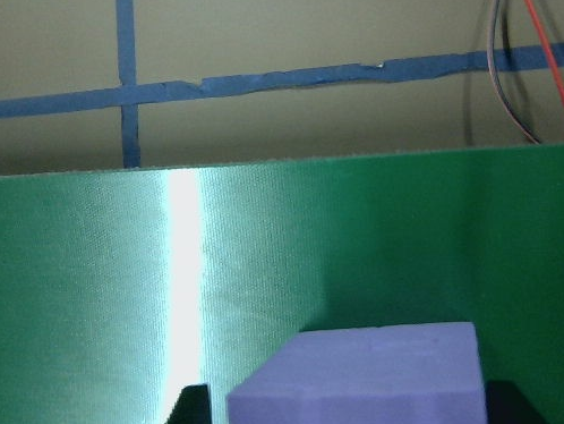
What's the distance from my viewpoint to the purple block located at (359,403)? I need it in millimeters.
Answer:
120 mm
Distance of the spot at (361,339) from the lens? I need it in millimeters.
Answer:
159 mm
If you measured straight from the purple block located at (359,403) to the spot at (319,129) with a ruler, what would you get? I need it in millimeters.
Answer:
151 mm
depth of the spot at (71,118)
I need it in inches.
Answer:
11.3 in
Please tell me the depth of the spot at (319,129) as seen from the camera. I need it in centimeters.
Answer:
24.6 cm
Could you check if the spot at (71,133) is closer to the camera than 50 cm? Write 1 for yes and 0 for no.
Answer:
1
